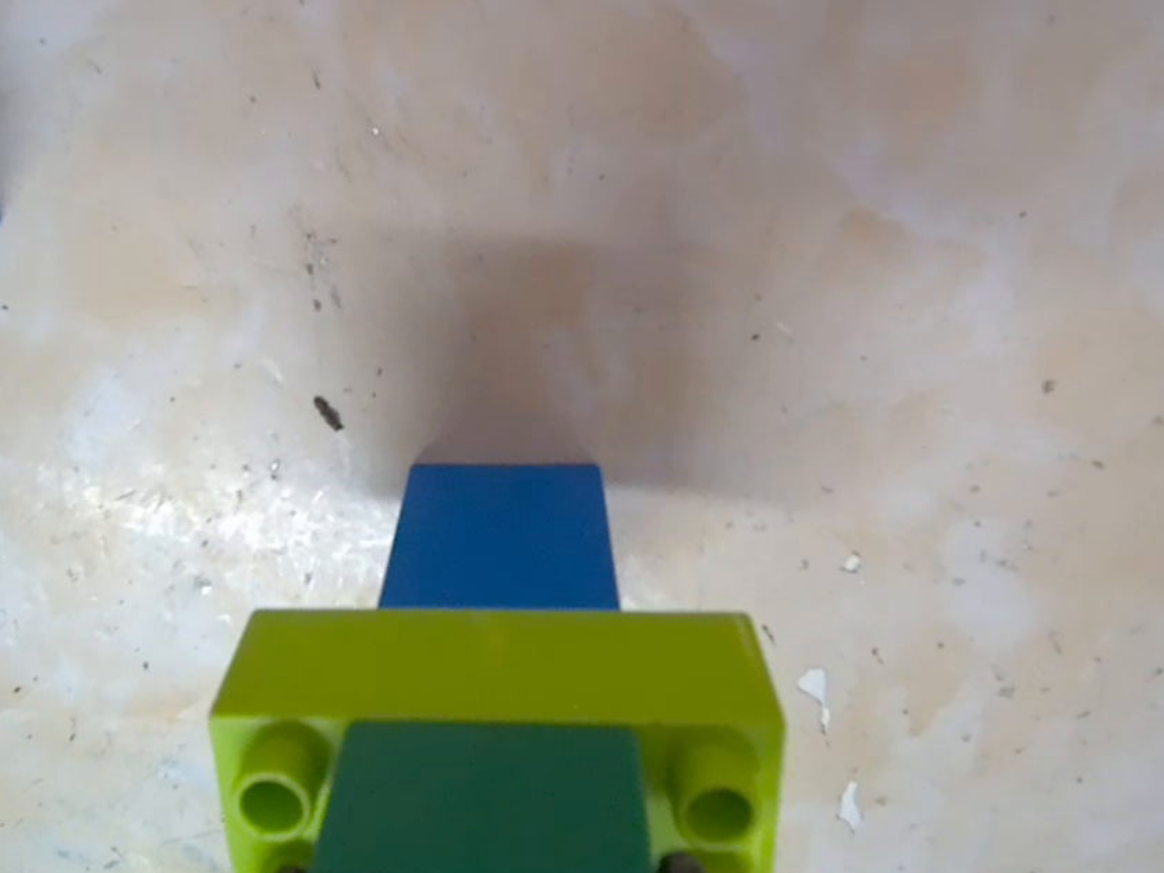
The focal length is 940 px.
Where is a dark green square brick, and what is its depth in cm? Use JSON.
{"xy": [488, 865], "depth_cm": 8.4}
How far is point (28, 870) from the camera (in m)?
0.193
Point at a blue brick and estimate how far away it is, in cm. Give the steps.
Location: (501, 538)
Edges: (395, 536), (611, 537)
Size in pixels = √((611 - 395)² + (537 - 536)²) = 216 px
Real size ≈ 3.2 cm
Depth = focal length · real size / size in pixels = 940 · 3.2 / 216 = 13.9 cm
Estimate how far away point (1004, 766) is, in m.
0.175
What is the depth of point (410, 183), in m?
0.141
